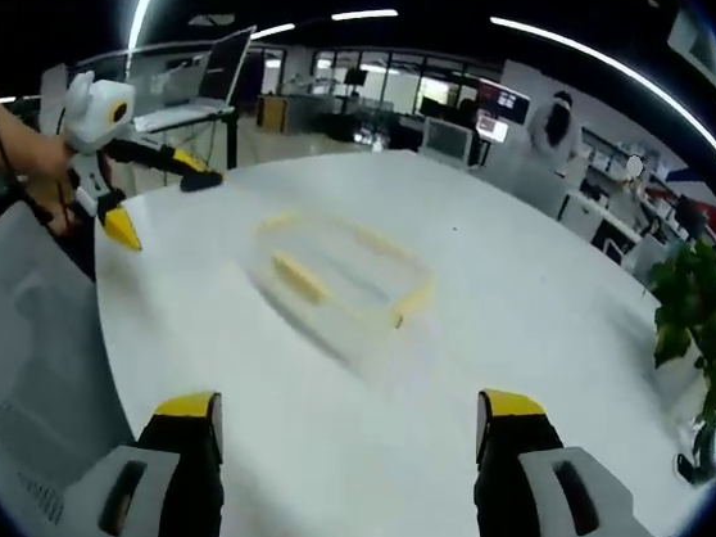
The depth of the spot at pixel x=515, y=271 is 448 mm.
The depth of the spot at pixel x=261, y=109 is 4132 mm.
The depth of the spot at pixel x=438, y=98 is 4298 mm.
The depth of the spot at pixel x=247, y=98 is 4241 mm.
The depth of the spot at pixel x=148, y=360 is 191 mm.
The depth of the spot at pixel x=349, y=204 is 532 mm.
